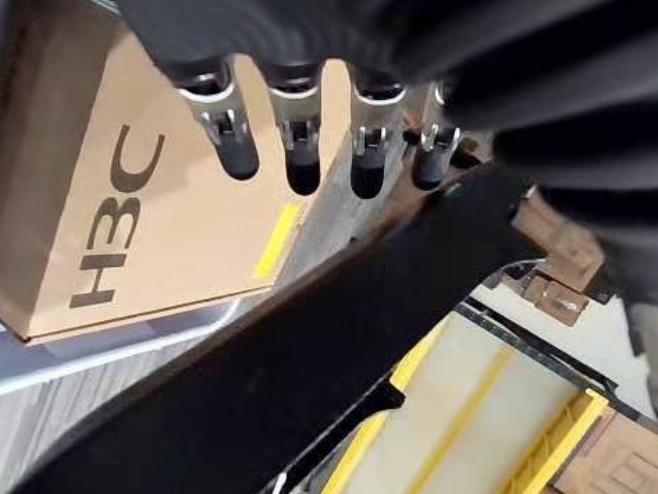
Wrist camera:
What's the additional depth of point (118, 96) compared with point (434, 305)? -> 12 cm
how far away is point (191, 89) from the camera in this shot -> 11 cm
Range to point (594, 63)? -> 6 cm
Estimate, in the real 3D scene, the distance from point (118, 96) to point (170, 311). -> 19 cm
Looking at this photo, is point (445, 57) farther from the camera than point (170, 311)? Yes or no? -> No
